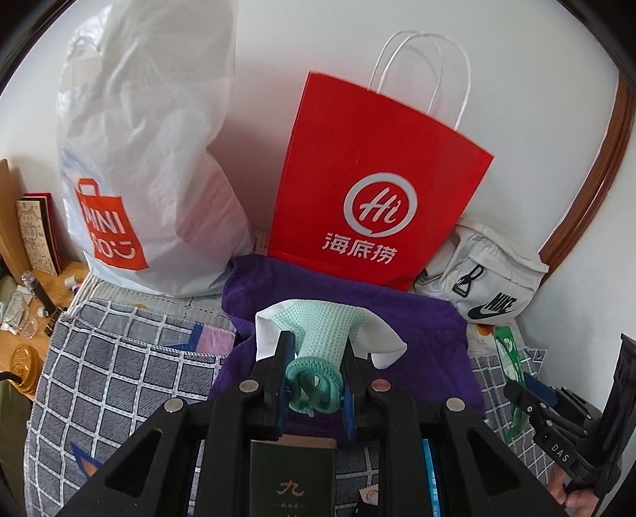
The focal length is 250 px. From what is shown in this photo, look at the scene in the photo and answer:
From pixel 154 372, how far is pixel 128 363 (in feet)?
0.119

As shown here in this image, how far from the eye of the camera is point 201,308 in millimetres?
280

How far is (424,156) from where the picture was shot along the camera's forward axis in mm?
226

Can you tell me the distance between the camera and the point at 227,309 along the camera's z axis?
25.2cm

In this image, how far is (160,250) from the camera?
0.189 m

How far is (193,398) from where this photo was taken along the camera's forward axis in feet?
0.658

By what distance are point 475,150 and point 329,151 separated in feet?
0.544

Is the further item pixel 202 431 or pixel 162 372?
pixel 162 372

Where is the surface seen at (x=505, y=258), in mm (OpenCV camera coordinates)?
(324, -6, 337)

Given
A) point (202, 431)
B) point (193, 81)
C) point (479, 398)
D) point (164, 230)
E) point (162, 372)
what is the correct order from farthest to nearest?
point (479, 398), point (162, 372), point (164, 230), point (193, 81), point (202, 431)

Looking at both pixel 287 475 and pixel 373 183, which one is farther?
pixel 373 183

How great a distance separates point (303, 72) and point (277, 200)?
0.181 m

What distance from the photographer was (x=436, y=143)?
216 mm

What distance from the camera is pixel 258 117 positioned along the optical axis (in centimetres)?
29.3

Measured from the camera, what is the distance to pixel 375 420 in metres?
0.061

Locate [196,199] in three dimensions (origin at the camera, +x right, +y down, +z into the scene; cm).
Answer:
(-10.1, -5.1, 18.6)

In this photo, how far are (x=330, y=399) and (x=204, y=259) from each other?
0.208 metres

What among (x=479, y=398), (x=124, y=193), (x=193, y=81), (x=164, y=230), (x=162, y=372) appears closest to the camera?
(x=193, y=81)

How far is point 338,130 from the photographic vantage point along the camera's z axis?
0.212 m

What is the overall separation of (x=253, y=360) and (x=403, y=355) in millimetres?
210

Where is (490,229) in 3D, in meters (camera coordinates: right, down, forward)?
(0.272, -0.051, 0.320)

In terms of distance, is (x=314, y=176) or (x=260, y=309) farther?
(x=260, y=309)

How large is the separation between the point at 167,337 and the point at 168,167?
192 millimetres
